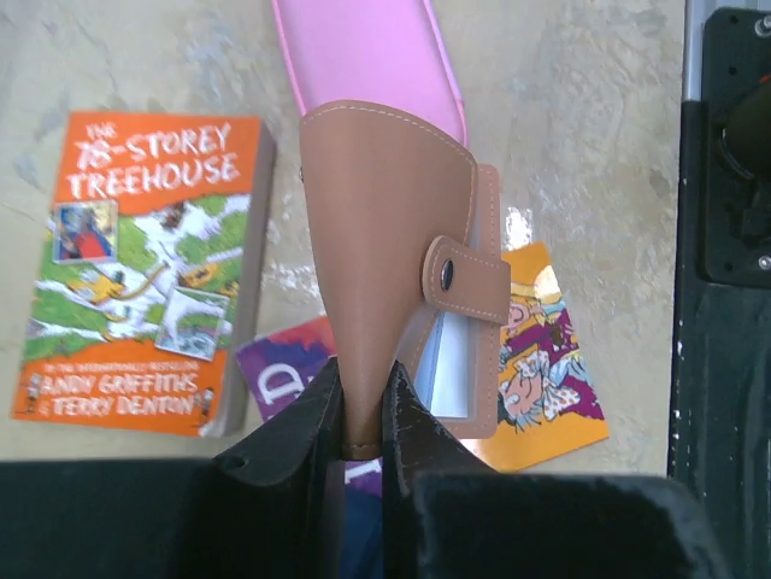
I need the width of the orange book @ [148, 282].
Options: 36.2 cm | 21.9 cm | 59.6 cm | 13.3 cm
13.3 cm
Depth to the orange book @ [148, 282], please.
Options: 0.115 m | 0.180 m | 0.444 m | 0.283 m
0.283 m
